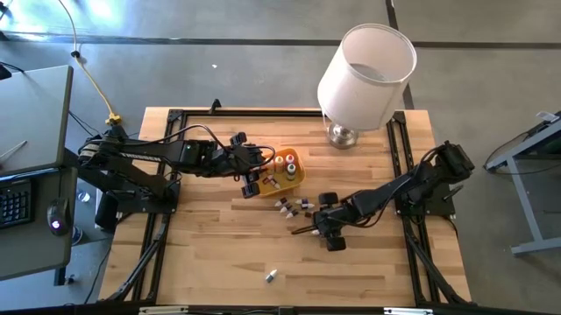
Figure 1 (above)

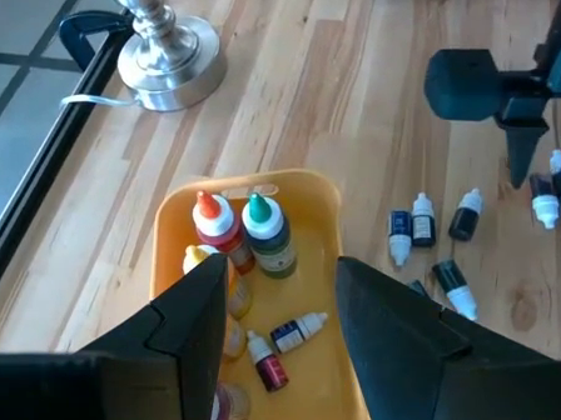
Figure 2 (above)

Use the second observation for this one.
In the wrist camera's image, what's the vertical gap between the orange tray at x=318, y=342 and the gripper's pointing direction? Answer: Down by 16.1 cm.
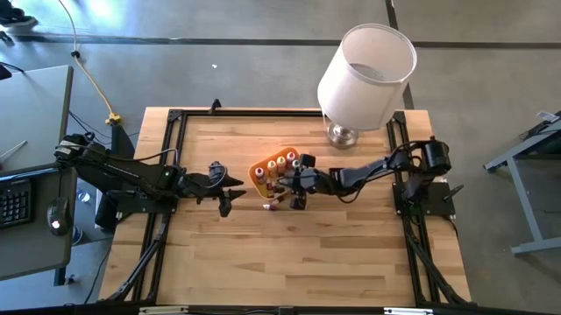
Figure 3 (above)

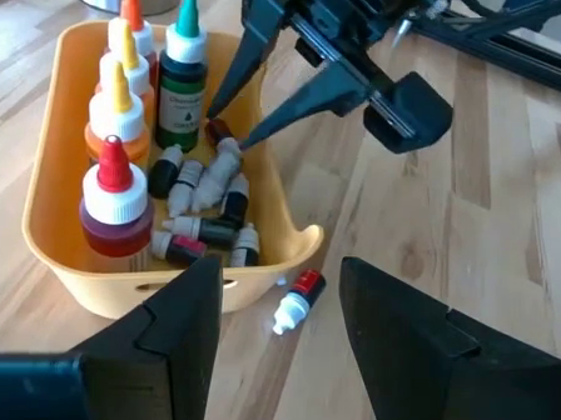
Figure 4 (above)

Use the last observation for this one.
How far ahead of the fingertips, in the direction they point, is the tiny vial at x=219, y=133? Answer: ~22.8 cm.
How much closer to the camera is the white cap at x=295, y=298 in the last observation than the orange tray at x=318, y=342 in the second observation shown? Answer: 7.5 cm.
